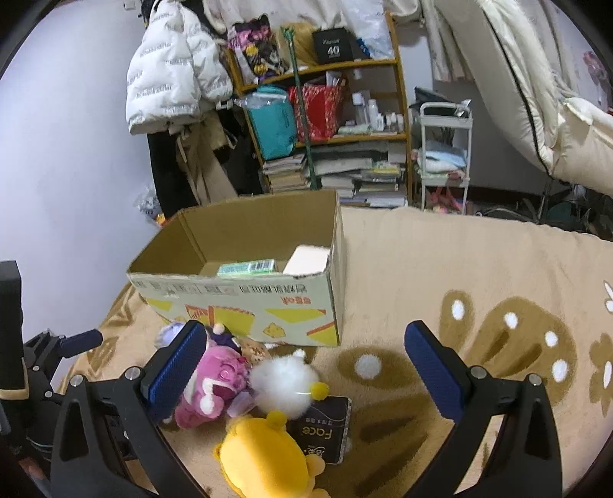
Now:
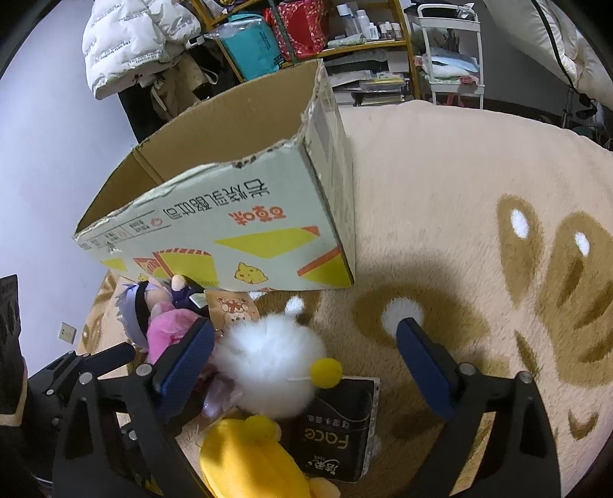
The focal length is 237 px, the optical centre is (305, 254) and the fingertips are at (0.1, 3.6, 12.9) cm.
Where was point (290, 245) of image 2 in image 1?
[307, 317]
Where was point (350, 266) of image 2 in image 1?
[338, 333]
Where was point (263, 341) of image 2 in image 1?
[284, 369]
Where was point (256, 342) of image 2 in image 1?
[279, 369]
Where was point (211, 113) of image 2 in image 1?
[251, 208]
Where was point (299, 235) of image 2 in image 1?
[314, 312]
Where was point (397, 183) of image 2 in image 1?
[375, 280]
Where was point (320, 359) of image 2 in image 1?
[317, 383]
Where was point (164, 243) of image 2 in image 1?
[223, 302]
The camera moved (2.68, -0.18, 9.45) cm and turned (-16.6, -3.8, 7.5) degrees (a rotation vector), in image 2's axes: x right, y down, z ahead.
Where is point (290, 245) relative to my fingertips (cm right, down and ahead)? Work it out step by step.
Same point in image 1: (307, 317)
Lens distortion: small
Without the rotation = (307, 317) rotated by (16.6, 3.8, -7.5) degrees = (326, 245)
Parallax in x = 326 − 290 = 36 px
Pixels from centre = 326 − 305 = 21 px
Depth = (focal length × move right − pixels from centre × move ahead) / parallax = (237 × 2.68 − 21 × 9.45) / 36 = (635.16 − 198.45) / 36 = 436.71 / 36 = 12.1 cm
Right of the camera = (x − centre x) × depth / focal length = (290 − 305) × 12.1 / 237 = -0.8 cm
Down from the camera = (y − centre y) × depth / focal length = (245 − 254) × 12.1 / 237 = -0.5 cm
Offset = (right, down, depth) − fingertips = (-0.8, -0.5, 12.1) − (0.1, 3.6, 12.9) = (-0.9, -4.1, -0.8) cm
Would the fingertips close on that exact spot? no
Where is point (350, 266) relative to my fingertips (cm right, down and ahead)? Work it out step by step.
Same point in image 1: (338, 333)
Lens distortion: too large to triangulate
Depth by eye ≈ 13.6 cm
Right of the camera = (x − centre x) × depth / focal length = (350 − 305) × 13.6 / 237 = 2.6 cm
Down from the camera = (y − centre y) × depth / focal length = (266 − 254) × 13.6 / 237 = 0.7 cm
Offset = (right, down, depth) − fingertips = (2.6, 0.7, 13.6) − (0.1, 3.6, 12.9) = (2.5, -2.9, 0.7) cm
Would the fingertips close on that exact spot? no
